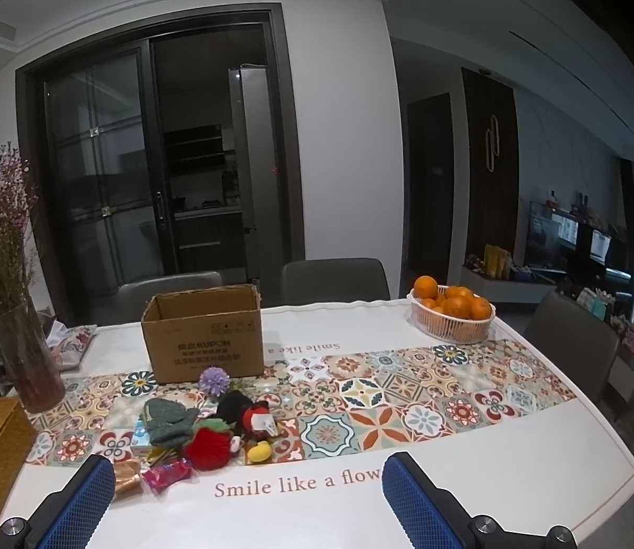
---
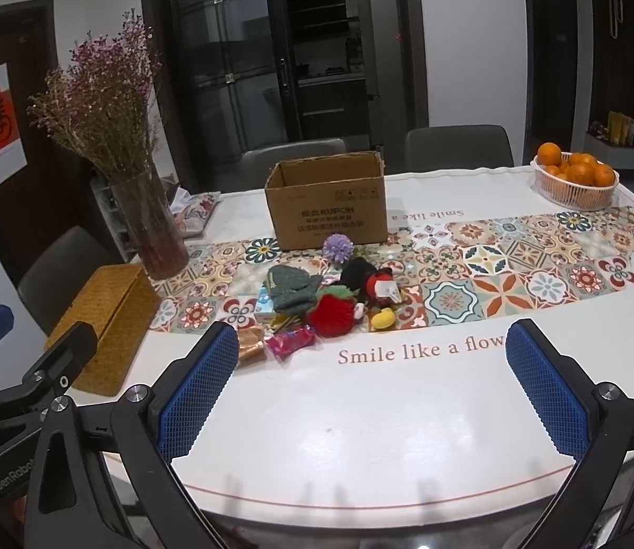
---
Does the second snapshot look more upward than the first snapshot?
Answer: No.
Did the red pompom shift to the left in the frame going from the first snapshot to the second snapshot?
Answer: No.
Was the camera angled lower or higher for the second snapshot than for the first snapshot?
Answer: Lower.
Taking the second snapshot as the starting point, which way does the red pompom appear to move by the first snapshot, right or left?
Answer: Left.
